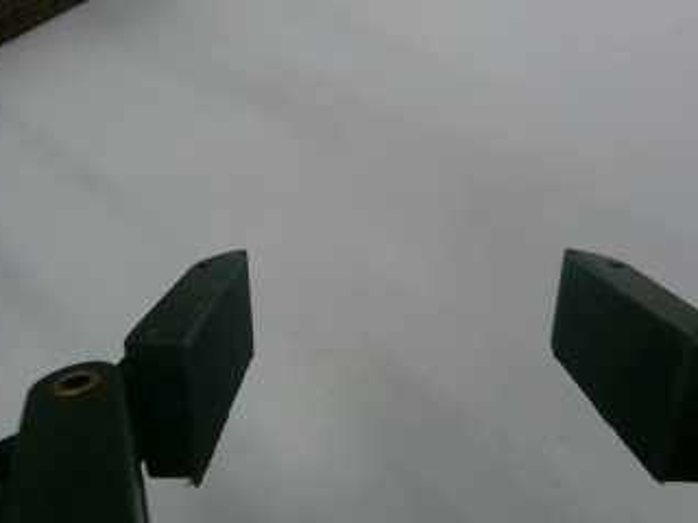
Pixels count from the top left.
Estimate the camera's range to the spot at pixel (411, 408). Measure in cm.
Roughly 16 centimeters from the viewpoint.
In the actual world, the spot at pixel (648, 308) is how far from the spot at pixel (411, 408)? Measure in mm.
Roughly 98 millimeters in a straight line.
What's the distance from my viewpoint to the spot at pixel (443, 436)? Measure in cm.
It's roughly 15 centimeters from the lens.
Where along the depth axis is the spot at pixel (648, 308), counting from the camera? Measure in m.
About 0.08 meters.
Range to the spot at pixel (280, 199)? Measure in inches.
It's 8 inches away.
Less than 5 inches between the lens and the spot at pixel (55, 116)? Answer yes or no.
no
